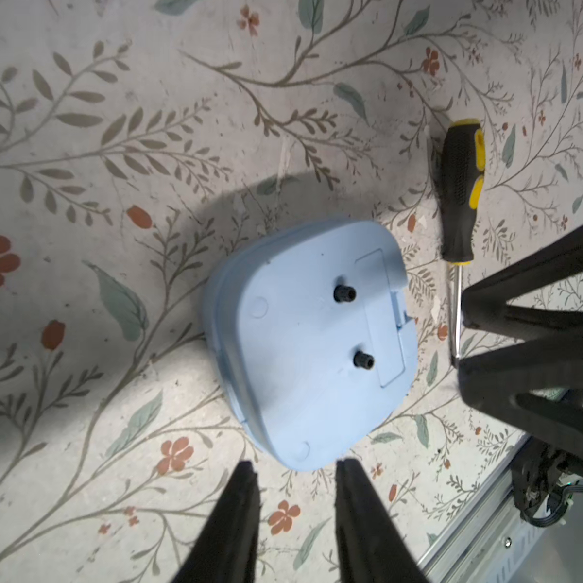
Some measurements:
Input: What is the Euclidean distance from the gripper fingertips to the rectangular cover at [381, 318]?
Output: 7.2 cm
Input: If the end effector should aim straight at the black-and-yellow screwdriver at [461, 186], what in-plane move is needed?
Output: Right by 10.3 cm, up by 5.2 cm
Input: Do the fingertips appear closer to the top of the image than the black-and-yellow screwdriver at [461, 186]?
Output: No
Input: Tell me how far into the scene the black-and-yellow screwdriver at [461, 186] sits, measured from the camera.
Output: 19.9 cm
